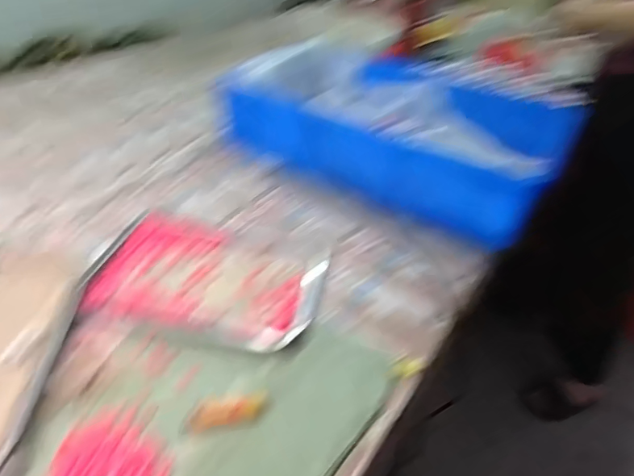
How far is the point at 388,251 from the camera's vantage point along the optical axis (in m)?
0.720

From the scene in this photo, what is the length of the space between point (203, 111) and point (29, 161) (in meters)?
0.394

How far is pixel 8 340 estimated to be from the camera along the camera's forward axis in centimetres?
54.0

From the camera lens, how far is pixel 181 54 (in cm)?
154.4

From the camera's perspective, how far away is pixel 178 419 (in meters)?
0.479

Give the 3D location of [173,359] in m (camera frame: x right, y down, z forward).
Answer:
(-0.173, 0.146, 0.544)

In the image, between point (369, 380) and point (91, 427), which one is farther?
point (369, 380)

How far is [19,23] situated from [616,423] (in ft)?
8.649

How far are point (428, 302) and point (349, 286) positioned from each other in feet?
0.392

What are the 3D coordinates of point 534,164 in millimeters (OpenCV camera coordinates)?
(379, -127, 786)

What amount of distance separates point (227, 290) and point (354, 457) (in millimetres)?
282

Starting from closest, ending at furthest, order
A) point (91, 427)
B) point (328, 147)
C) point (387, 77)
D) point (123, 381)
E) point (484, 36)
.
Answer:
1. point (91, 427)
2. point (123, 381)
3. point (328, 147)
4. point (387, 77)
5. point (484, 36)

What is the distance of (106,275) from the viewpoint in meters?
0.625

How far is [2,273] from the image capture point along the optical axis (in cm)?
60.9

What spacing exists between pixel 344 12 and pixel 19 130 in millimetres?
1514

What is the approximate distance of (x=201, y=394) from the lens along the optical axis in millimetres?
503

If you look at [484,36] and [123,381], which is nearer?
[123,381]

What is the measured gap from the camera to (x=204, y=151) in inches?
37.32

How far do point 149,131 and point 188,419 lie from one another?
0.704 meters

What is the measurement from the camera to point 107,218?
0.737m

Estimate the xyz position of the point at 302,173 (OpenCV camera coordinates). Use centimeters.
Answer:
(-3.0, -12.8, 89.8)

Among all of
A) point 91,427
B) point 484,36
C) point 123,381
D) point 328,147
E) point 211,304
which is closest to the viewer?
point 91,427
